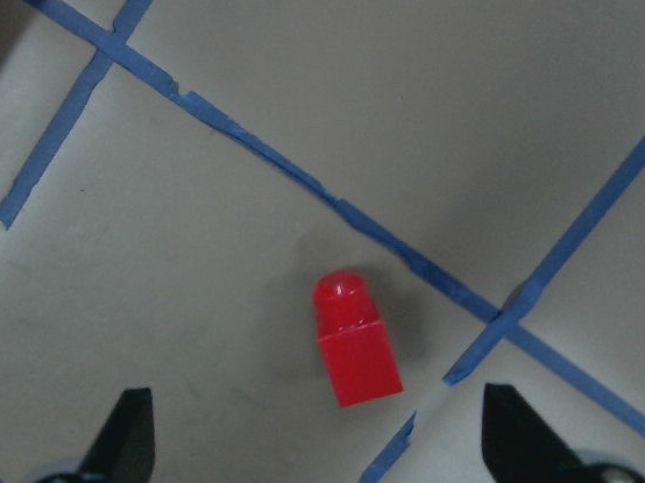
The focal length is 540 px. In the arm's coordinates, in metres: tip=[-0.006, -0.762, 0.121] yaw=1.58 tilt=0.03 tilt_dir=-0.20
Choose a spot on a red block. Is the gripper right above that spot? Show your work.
Red block: at (354, 340)
Spot straight below the gripper: (300, 286)
Gap right in the picture: about 0.024 m
Gap up in the picture: about -0.017 m
Picture right, in the arm's axes = (cos(yaw), sin(yaw)) = (cos(1.58), sin(1.58)) = (-0.009, 1.000)
Picture up, in the arm's axes = (-sin(yaw), cos(yaw)) = (-1.000, -0.009)
Move = gap right * picture right + gap up * picture up = 0.024 * (-0.009, 1.000) + (-0.017) * (-1.000, -0.009) = (0.017, 0.024) m
Target = tip + move = (-0.006, -0.762) + (0.017, 0.024) = (0.011, -0.738) m
Length of the move = sqrt(0.017^2 + 0.024^2) = 0.029 m
Lined up (within 0.02 m)? 0.029 >= 0.02, so no
